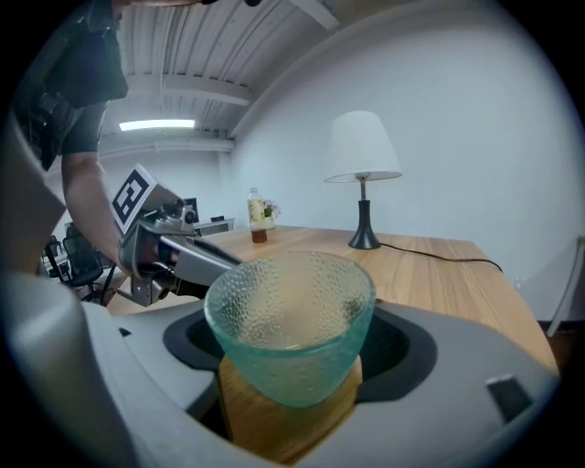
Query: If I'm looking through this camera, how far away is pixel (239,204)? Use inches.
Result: 120.1
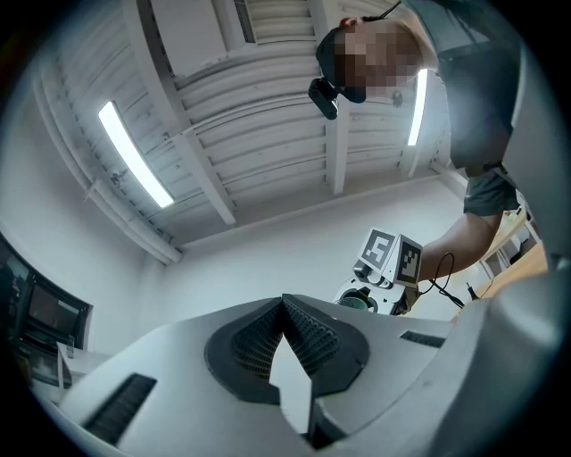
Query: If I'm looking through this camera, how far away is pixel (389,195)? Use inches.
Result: 74.6
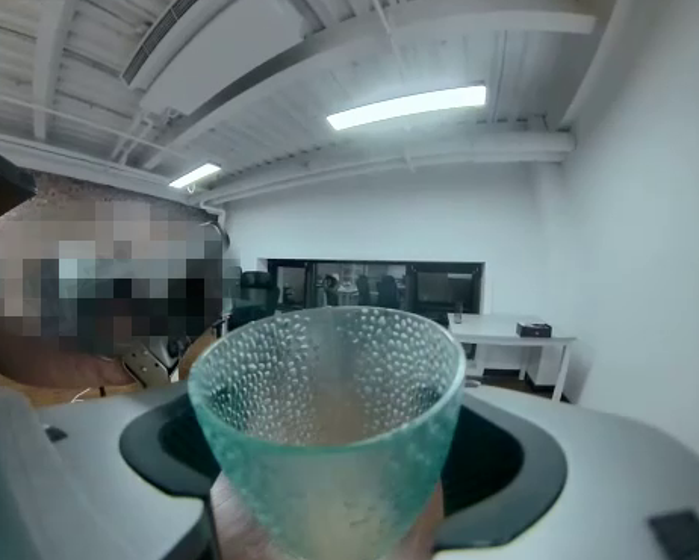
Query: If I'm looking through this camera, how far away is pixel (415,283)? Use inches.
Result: 125.9
